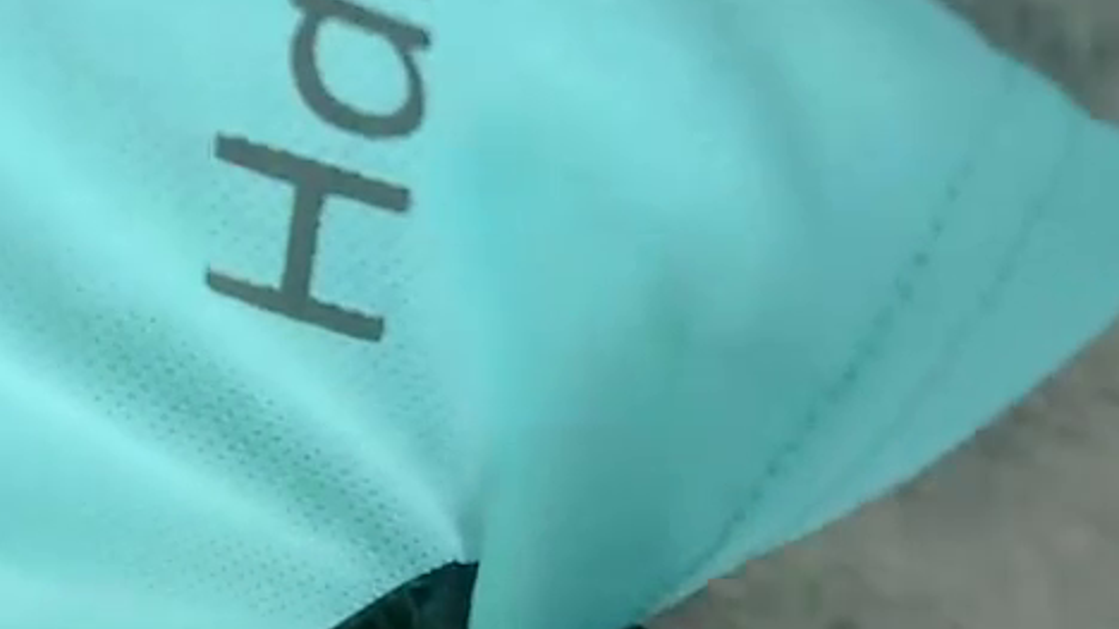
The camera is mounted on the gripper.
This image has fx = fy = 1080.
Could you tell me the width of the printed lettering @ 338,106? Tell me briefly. Looks like 1.4 centimetres.
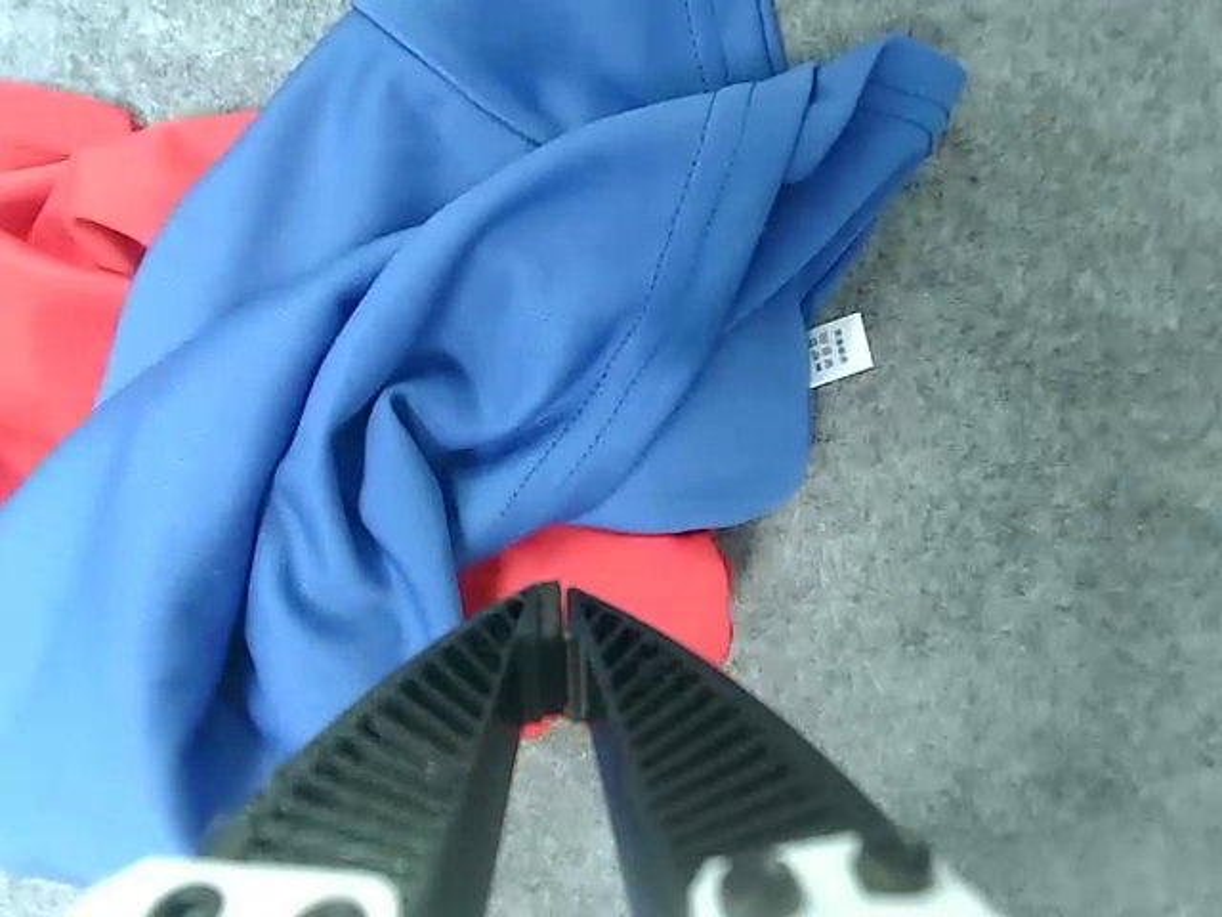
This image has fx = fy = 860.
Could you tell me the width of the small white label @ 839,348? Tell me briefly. Looks like 1.4 centimetres.
